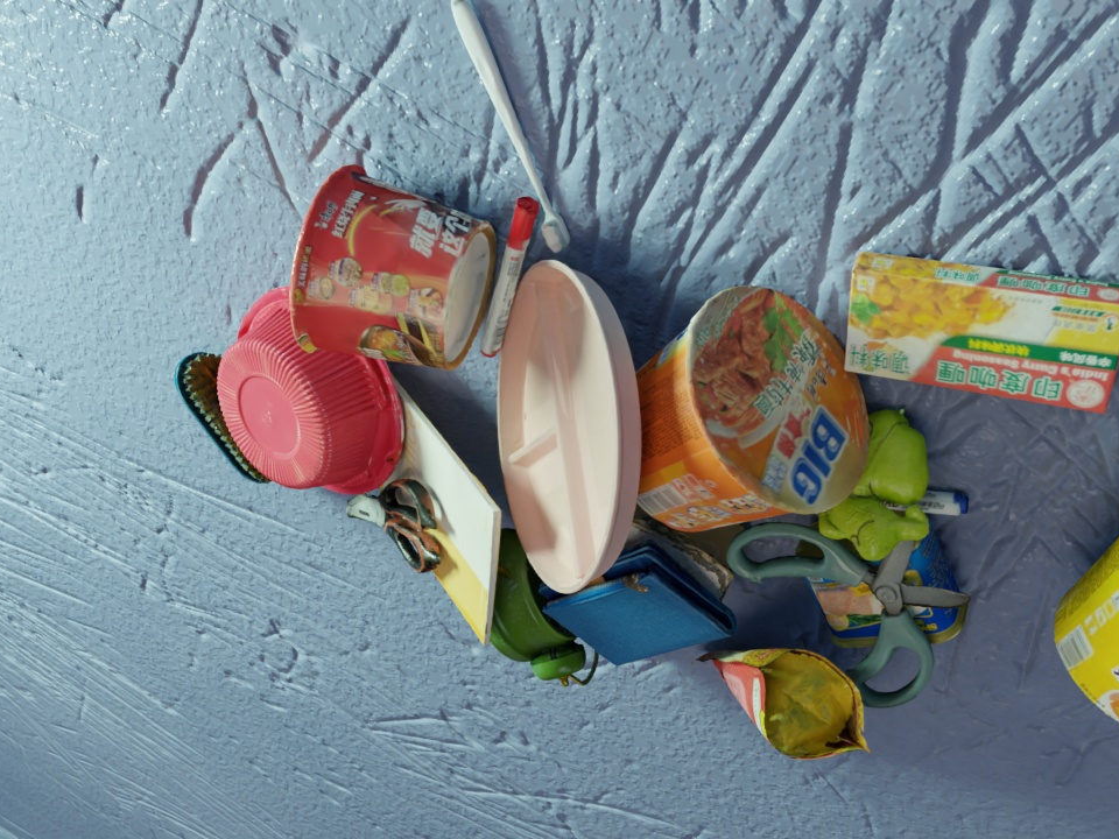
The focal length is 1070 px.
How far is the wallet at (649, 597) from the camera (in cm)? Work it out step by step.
Opposite edges: (541, 588), (735, 629)
Actual size ~ 15.6 cm
Size in the image = sqrt((735 - 541)**2 + (629 - 588)**2) = 198 px
Distance = focal length * actual size / size in the image = 1070 * 15.6 / 198 = 84.3 cm
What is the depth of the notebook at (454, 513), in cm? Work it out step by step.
Opposite edges: (396, 383), (494, 597)
Actual size ~ 19.5 cm
Size in the image = sqrt((494 - 396)**2 + (597 - 383)**2) = 235 px
Distance = focal length * actual size / size in the image = 1070 * 19.5 / 235 = 88.8 cm
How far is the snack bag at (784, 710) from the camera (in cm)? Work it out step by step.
Opposite edges: (701, 657), (867, 749)
Actual size ~ 15.1 cm
Size in the image = sqrt((867 - 701)**2 + (749 - 657)**2) = 190 px
Distance = focal length * actual size / size in the image = 1070 * 15.1 / 190 = 85.0 cm
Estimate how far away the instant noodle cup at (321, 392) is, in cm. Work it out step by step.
Opposite edges: (229, 346), (392, 474)
Actual size ~ 17.5 cm
Size in the image = sqrt((392 - 229)**2 + (474 - 346)**2) = 207 px
Distance = focal length * actual size / size in the image = 1070 * 17.5 / 207 = 90.5 cm
